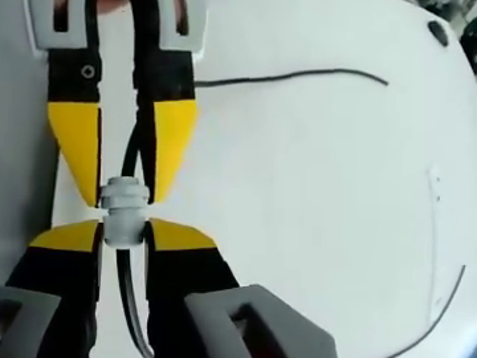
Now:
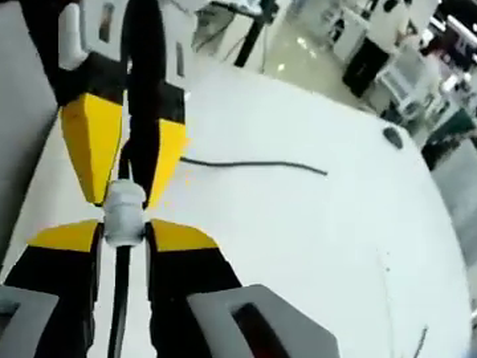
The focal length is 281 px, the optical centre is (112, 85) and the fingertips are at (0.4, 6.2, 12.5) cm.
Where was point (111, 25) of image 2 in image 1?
[70, 7]
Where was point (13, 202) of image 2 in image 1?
[52, 146]
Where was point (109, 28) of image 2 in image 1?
[67, 11]
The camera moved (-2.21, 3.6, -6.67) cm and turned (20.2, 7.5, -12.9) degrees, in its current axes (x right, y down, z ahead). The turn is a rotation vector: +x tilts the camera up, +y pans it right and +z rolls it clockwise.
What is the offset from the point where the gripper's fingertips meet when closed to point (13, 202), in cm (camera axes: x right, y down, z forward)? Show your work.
In image 1: (52, 146)
Lens distortion: too large to triangulate
Estimated depth ≈ 29.5 cm
Right of the camera ≈ -11.6 cm
Down from the camera ≈ 13.8 cm
Offset = (right, down, depth) - fingertips = (-11.6, 13.8, 29.5) - (0.4, 6.2, 12.5) = (-12.0, 7.6, 17.0) cm
Between the fingers? no
